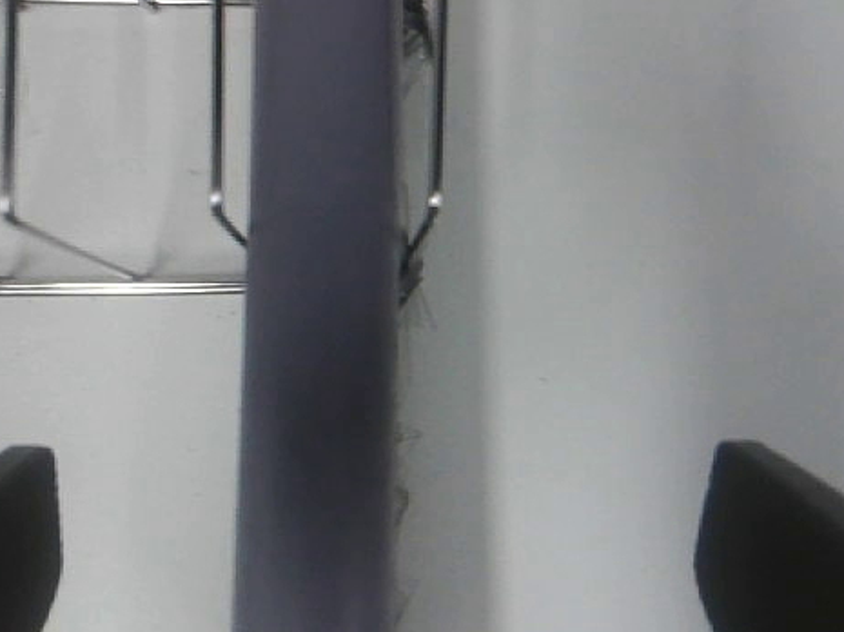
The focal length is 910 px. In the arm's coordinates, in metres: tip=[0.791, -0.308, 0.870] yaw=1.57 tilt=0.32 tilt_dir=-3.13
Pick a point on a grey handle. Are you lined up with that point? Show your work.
Grey handle: at (320, 324)
Going straight down, the gripper lands at: (377, 449)
Offset right in the image ≈ -0.010 m
Offset up in the image ≈ 0.021 m
Image right, in the arm's axes = (cos(yaw), sin(yaw)) = (cos(1.57), sin(1.57)) = (0.001, 1.000)
Image up, in the arm's axes = (-sin(yaw), cos(yaw)) = (-1.000, 0.001)
Move = offset right · image right + offset up · image up = -0.010 · (0.001, 1.000) + 0.021 · (-1.000, 0.001) = (-0.021, -0.010) m
New position = tip + move = (0.791, -0.308) + (-0.021, -0.010) = (0.770, -0.318) m
Length of the move = √((-0.021)² + (-0.010)²) = 0.023 m
Lined up (within 0.02 m)? 0.023 ≥ 0.02, so no
